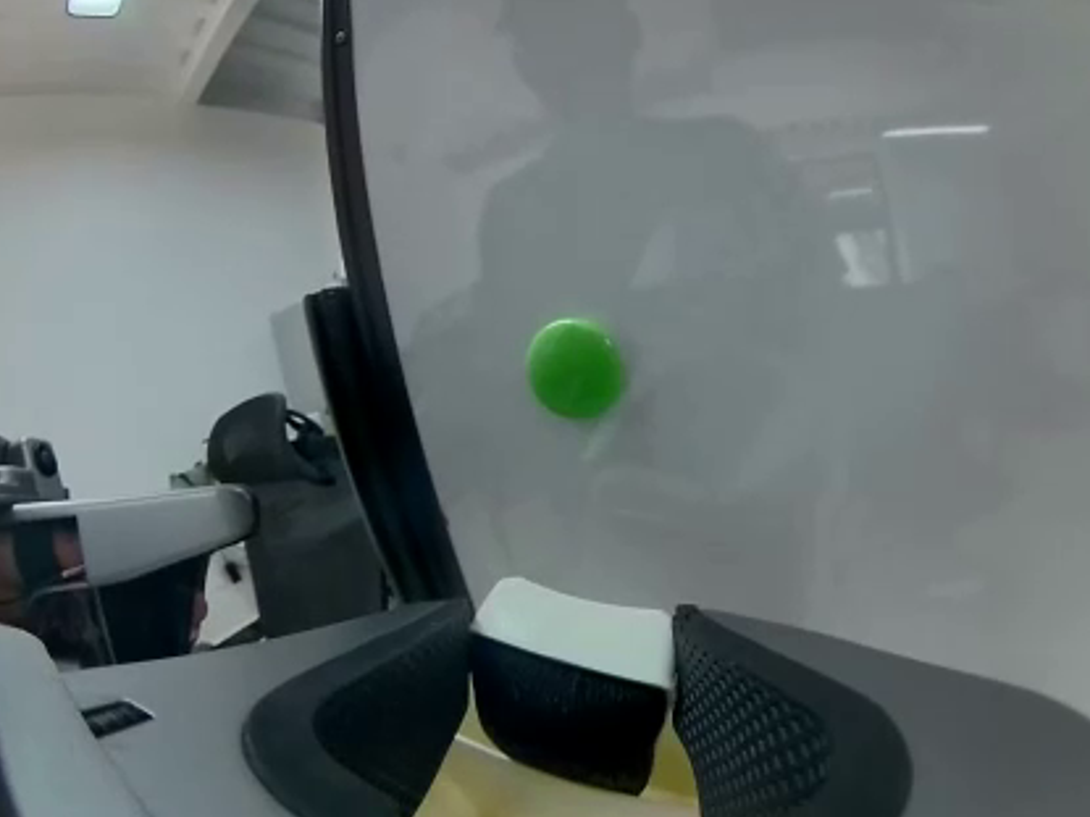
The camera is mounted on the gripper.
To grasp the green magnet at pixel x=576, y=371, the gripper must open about 3 centimetres.
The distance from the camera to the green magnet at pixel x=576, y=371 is 14 centimetres.
